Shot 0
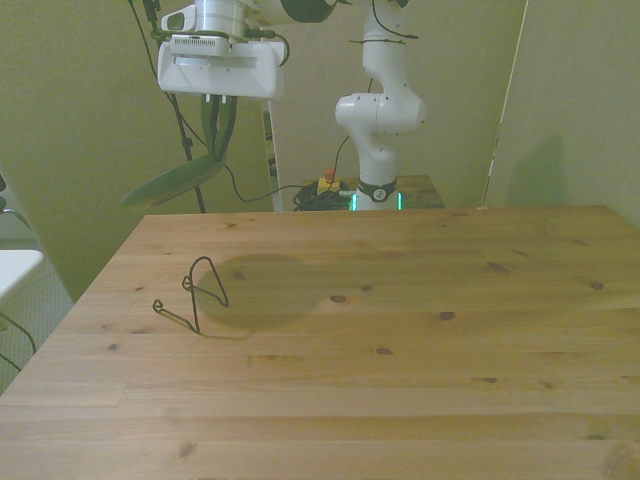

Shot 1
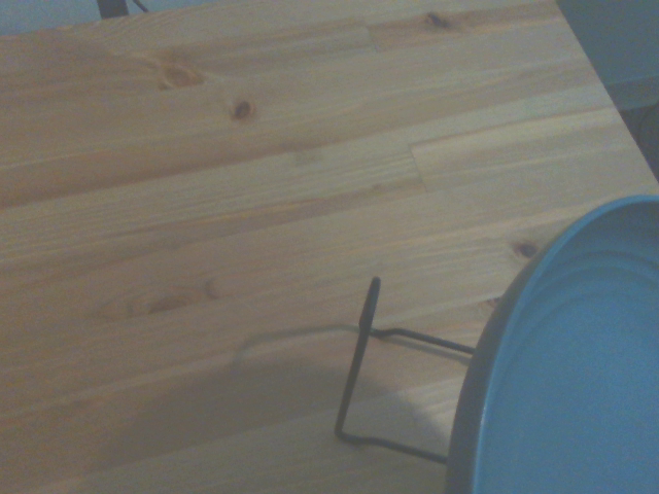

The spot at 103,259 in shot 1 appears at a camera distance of 17 inches.
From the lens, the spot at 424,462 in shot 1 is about 15 inches away.
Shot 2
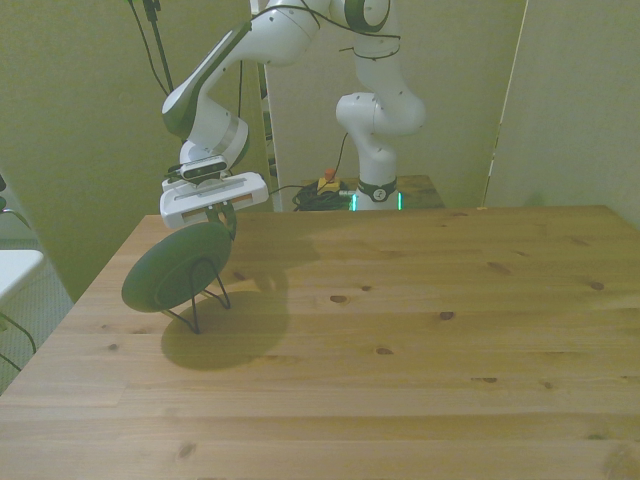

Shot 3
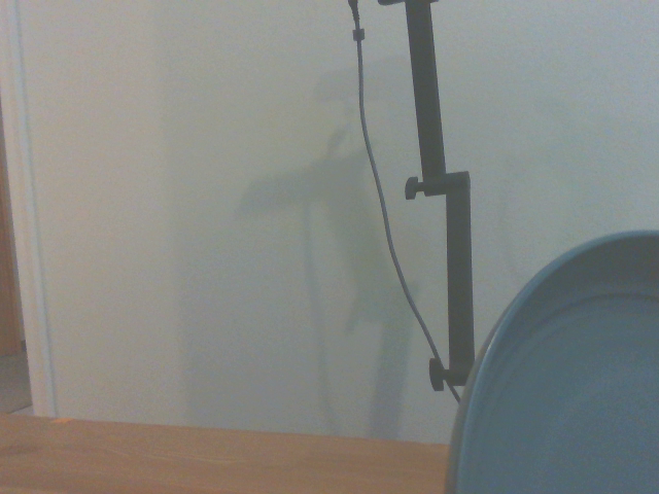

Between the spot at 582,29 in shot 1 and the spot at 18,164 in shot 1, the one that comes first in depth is the spot at 18,164 in shot 1.
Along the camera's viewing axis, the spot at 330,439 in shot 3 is 23 inches out.
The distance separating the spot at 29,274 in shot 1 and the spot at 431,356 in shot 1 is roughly 11 inches.
